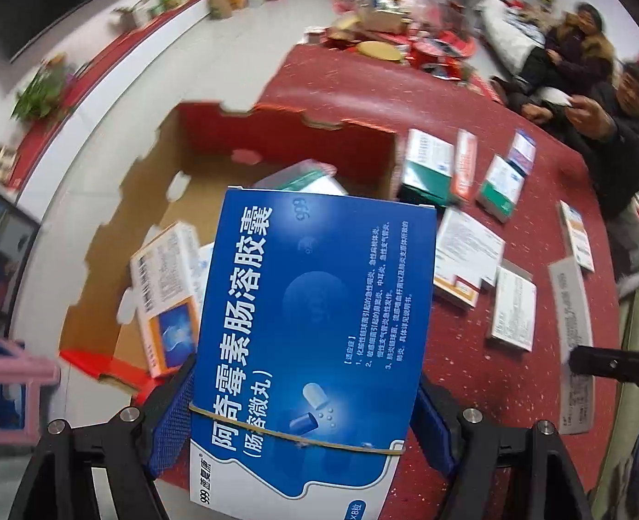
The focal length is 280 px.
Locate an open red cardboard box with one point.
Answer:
(286, 133)

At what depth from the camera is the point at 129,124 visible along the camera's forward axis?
1098mm

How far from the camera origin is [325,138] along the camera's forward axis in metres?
0.272

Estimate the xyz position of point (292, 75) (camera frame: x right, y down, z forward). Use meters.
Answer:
(-0.042, -0.328, 0.423)

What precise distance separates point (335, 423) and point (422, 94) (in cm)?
53.0

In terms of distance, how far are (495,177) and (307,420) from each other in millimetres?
399

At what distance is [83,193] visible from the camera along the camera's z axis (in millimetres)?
917

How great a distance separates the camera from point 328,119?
0.375 meters

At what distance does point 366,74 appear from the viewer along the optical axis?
0.439 m

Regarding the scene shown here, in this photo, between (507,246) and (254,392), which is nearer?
(254,392)

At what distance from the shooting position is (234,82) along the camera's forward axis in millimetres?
1264

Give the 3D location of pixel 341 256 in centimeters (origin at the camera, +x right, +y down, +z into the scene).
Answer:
(0.7, -0.1, 9.2)

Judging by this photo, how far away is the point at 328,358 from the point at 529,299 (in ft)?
1.039

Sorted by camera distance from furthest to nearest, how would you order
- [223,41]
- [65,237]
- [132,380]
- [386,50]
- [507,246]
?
[223,41]
[65,237]
[386,50]
[507,246]
[132,380]

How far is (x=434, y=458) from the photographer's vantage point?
6.4cm

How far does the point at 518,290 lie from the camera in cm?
27.5

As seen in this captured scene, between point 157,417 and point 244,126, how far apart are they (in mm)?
284

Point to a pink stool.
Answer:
(1,387)

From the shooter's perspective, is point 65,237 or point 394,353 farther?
point 65,237
